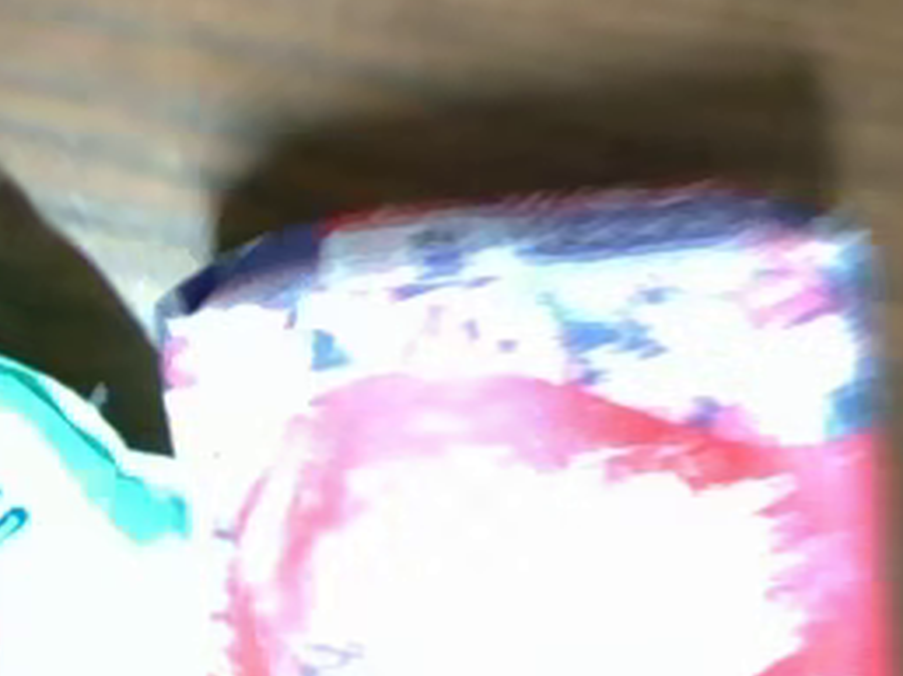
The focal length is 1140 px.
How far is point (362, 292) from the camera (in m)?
0.183
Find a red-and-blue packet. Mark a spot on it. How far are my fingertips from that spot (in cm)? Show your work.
Where the fingertips would meet: pixel (522, 616), depth ≈ 9.5 cm
Red-and-blue packet: pixel (523, 401), depth ≈ 18.7 cm
Ahead = object depth - fingertip depth = 18.7 - 9.5 = 9.2 cm
Right of the fingertips ≈ 0.0 cm
Down from the fingertips ≈ -0.2 cm
Straight-line distance = √(ahead² + right² + down²) = √(9.2² + 0.0² + (-0.2)²) = 9.2 cm
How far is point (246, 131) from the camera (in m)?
0.237
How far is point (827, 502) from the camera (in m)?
0.195
